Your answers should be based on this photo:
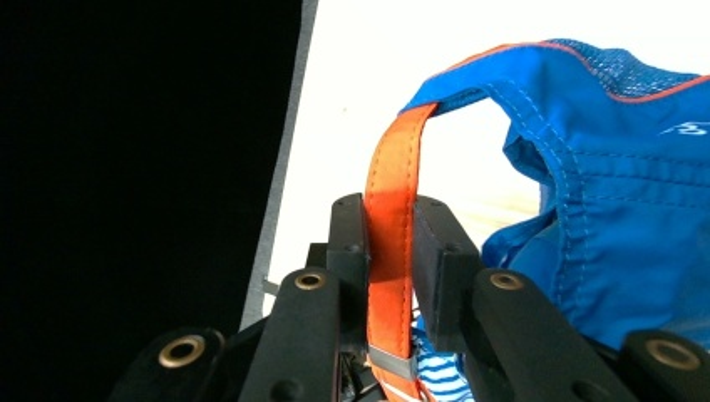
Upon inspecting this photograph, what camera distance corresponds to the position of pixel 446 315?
0.079m

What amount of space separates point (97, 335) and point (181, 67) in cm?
85.5

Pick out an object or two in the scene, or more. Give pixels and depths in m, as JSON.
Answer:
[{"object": "matt orange webbing strap", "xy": [391, 252], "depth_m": 0.110}]

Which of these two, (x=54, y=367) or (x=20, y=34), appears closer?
(x=20, y=34)

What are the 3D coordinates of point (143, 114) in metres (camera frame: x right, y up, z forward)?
(-0.611, 0.248, 1.046)

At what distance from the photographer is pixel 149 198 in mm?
1105

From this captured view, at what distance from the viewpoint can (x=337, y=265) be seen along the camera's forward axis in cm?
7.8

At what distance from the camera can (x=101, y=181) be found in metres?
1.008

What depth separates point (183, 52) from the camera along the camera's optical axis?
1.087m

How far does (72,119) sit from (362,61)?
0.843 m

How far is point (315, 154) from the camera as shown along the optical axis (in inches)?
23.01

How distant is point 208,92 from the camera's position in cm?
116.5

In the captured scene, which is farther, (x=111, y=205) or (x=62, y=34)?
(x=111, y=205)

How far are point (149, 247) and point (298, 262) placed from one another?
0.767 metres

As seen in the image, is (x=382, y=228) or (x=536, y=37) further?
(x=536, y=37)

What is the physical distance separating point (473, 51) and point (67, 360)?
133.8 cm

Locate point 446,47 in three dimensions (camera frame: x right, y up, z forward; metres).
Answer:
(0.110, 0.184, 0.436)

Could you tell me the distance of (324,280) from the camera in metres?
0.072
